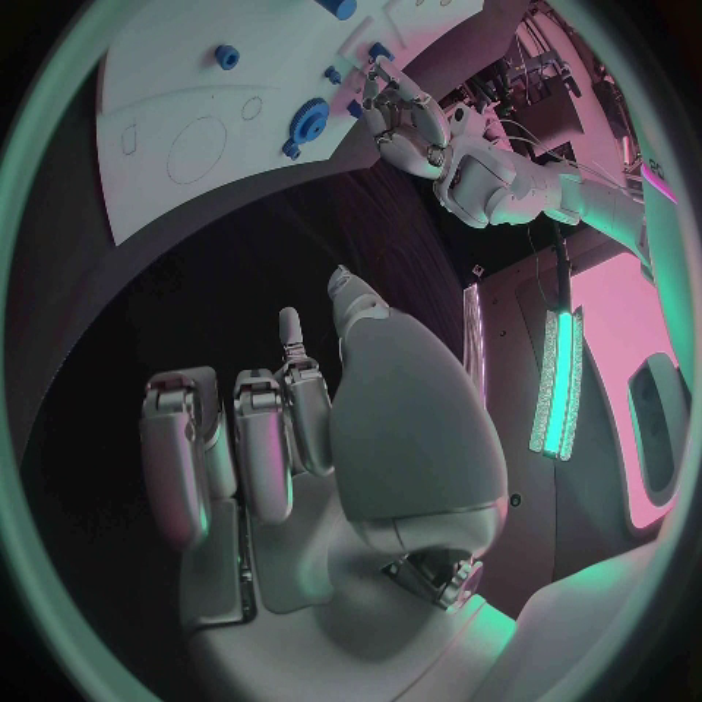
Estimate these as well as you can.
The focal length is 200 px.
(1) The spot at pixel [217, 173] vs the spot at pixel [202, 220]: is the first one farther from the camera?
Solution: No
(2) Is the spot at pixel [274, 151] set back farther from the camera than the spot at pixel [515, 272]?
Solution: No
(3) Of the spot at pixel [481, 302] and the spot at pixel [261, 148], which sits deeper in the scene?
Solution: The spot at pixel [481, 302]
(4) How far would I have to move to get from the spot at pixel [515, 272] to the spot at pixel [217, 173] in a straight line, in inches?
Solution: Approximately 131.1 in
